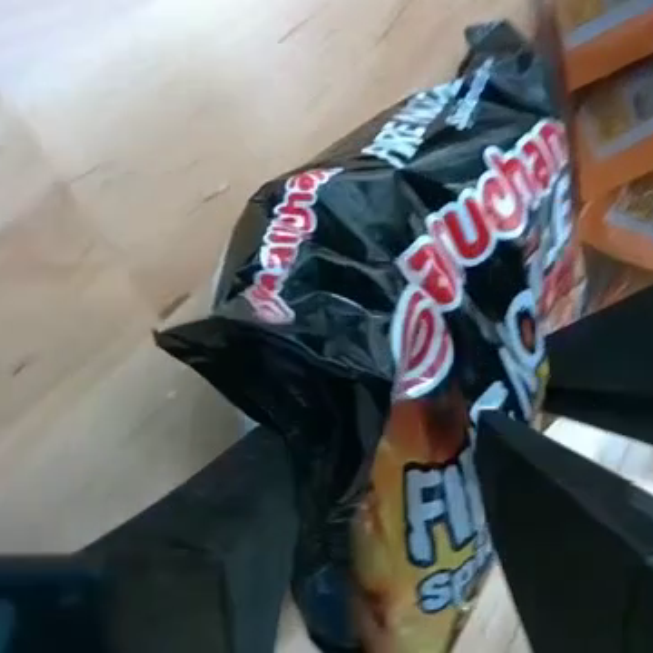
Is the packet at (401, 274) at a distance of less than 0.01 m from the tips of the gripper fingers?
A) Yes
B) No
B) No
